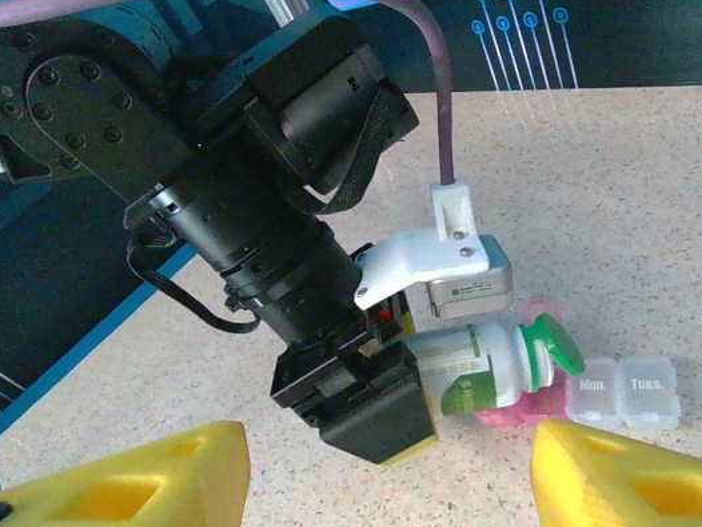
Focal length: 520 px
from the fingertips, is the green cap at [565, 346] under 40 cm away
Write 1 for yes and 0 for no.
1
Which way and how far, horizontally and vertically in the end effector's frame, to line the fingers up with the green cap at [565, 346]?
right by 10.0 cm and down by 10.1 cm
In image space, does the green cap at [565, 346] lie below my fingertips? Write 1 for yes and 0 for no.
0
